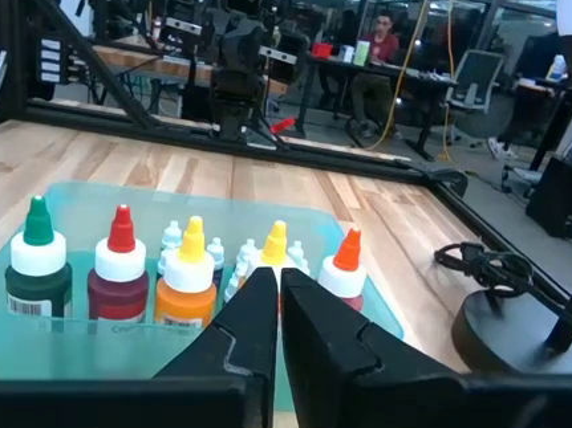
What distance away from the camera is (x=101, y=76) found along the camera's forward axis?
69.9cm

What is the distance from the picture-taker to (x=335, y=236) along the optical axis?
400mm

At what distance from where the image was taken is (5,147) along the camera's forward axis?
0.571 metres

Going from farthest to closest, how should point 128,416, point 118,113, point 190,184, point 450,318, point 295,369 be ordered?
point 118,113 → point 190,184 → point 450,318 → point 295,369 → point 128,416

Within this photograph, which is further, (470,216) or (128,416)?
(470,216)

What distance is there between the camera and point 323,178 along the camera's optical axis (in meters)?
0.714

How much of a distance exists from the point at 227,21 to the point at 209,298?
1.328 feet

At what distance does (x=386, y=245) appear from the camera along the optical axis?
53.3cm

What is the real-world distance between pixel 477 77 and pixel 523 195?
1.022m

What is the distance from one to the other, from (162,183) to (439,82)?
134.94 inches

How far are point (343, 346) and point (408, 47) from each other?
3.832 meters

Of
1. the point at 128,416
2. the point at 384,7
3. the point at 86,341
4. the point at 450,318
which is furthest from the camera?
the point at 384,7

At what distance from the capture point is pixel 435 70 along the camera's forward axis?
3.713 meters

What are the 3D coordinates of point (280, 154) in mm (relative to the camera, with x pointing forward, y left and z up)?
(745, 11, 102)

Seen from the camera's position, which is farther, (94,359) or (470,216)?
(470,216)

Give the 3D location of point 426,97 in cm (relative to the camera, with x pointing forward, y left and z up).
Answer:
(372.9, -116.2, 97.4)

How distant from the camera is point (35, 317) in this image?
19.7cm

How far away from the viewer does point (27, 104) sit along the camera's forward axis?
2.305 feet

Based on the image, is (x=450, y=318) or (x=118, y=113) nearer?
(x=450, y=318)

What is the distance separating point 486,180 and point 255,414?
4.170m

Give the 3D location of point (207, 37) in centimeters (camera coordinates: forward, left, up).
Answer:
(52.1, 9.6, 21.5)

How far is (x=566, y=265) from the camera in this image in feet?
8.340

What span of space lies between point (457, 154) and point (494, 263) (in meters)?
4.126
